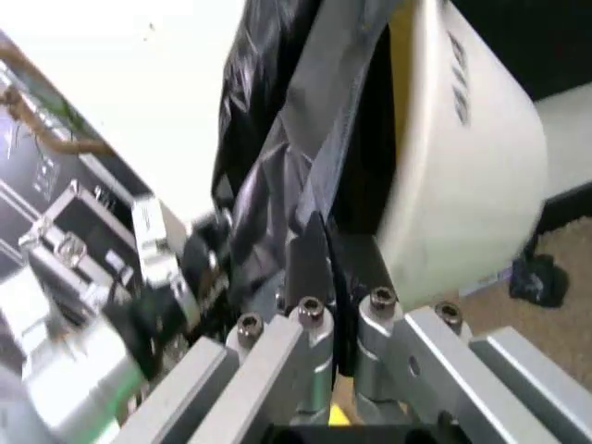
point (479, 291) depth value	58.5cm
